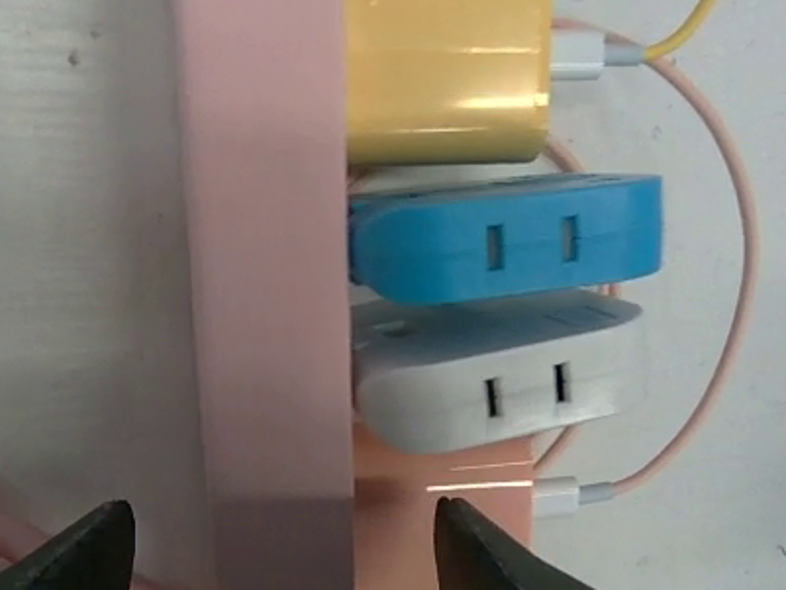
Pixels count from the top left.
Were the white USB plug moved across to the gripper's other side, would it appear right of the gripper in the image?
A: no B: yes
A
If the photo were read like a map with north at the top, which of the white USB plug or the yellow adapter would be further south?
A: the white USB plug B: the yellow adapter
A
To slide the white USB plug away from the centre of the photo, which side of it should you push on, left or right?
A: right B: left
B
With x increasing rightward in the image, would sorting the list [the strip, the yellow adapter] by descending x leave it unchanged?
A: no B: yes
A
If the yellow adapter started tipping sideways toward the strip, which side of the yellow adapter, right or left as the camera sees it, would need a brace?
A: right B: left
B
